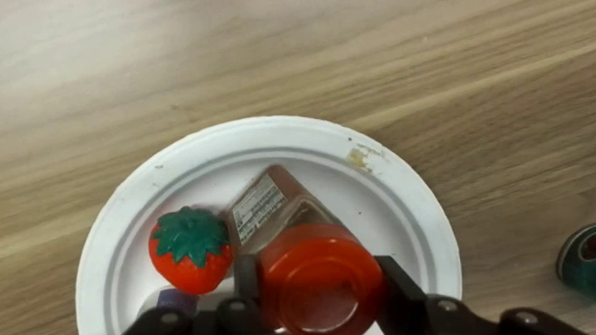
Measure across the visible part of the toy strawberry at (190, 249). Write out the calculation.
True size ≈ 4.1 cm
Edge pixels: (173, 284), (209, 211)
Size in the image = √((209 − 173)² + (284 − 211)²) = 81 px
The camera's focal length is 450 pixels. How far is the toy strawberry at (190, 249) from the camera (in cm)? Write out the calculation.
Depth = focal length × true size / size in the image = 450 × 4.1 / 81 = 22.8 cm
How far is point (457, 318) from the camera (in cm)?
12.0
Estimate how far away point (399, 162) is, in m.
0.229
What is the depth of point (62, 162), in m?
0.245
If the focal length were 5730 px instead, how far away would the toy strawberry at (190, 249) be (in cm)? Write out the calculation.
Depth = focal length × true size / size in the image = 5730 × 4.1 / 81 = 290.0 cm
